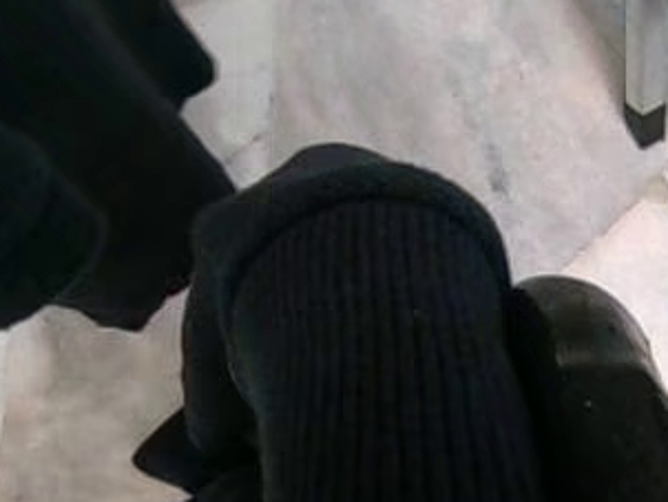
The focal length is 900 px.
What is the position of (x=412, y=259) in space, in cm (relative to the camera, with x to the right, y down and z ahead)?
(0.6, 0.1, 6.8)

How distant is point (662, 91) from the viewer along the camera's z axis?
2.107 feet

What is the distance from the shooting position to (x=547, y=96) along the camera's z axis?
683 mm

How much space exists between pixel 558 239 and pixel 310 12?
0.837ft

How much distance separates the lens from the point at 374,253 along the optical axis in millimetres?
67

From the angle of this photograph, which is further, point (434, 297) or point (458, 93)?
point (458, 93)

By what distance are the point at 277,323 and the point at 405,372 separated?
0.012m

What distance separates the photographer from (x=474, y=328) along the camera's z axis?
0.066 m

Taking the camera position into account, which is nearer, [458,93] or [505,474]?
[505,474]

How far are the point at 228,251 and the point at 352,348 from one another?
0.019 m

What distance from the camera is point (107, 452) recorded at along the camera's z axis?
633 millimetres

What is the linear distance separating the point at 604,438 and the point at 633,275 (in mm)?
629

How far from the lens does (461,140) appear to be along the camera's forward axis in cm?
67.8

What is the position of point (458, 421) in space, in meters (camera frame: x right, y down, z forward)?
(0.008, 0.011, 0.059)

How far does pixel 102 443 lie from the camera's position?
2.080ft

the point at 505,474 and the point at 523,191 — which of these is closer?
the point at 505,474

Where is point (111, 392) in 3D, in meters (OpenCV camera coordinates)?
(-0.160, 0.103, 0.641)

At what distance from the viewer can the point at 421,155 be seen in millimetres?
676

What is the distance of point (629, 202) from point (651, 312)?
0.084 m

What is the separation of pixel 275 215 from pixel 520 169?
24.35 inches

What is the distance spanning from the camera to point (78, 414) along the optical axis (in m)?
0.638
